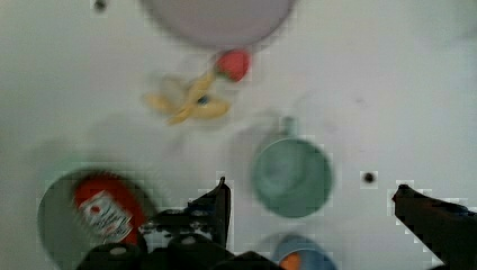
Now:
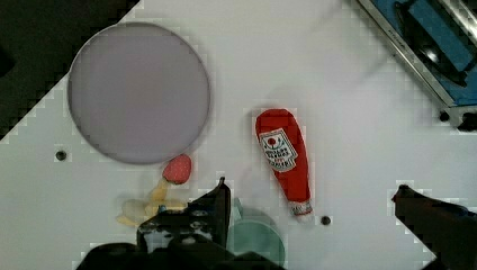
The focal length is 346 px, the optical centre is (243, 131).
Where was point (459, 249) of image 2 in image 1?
on the gripper
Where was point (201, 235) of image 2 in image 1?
on the gripper
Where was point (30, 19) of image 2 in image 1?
out of view
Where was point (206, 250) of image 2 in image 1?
on the gripper
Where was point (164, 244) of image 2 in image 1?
on the gripper
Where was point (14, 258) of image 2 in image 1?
out of view
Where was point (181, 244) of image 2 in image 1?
on the gripper
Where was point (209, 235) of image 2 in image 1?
on the gripper
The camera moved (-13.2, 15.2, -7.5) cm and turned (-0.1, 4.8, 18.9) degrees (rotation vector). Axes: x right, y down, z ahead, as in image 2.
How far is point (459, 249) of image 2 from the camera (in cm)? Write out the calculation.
In image 1: it moves with the camera, so can't triangulate
Depth ≈ 12.2 cm
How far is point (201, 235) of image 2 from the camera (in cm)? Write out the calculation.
In image 1: it moves with the camera, so can't triangulate
Depth ≈ 10.4 cm
